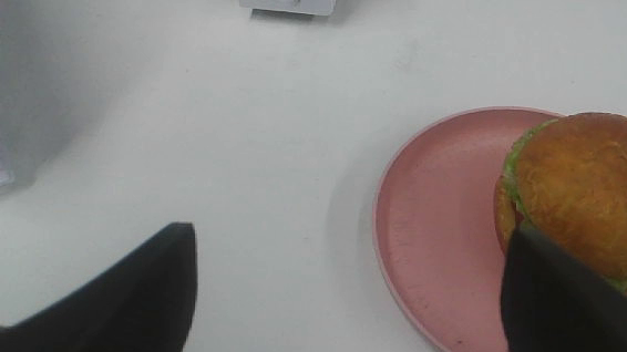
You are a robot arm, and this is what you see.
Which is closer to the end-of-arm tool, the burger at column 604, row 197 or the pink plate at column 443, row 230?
Looks like the burger.
